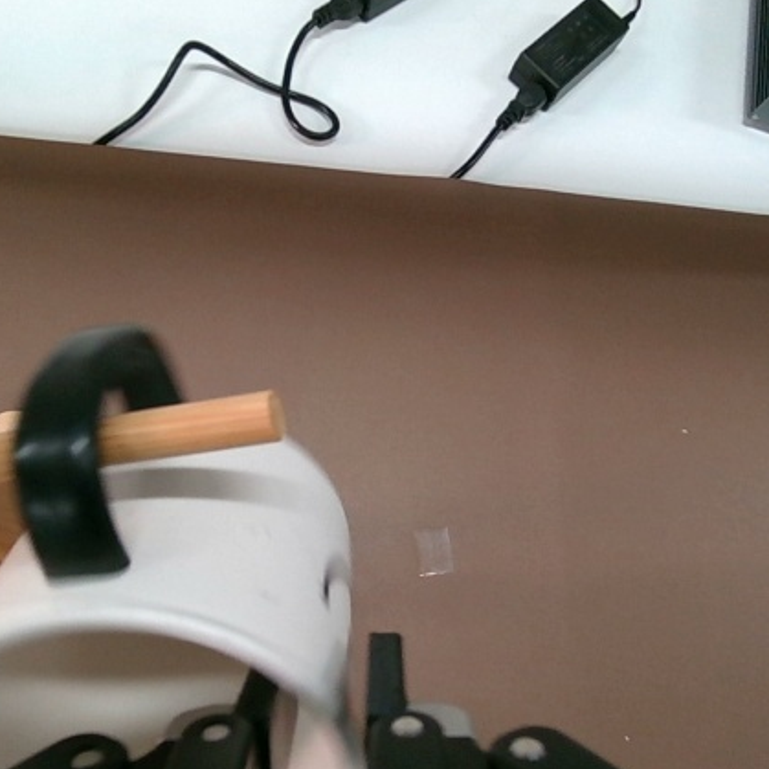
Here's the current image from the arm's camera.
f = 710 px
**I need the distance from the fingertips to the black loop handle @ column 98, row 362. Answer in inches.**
3 inches

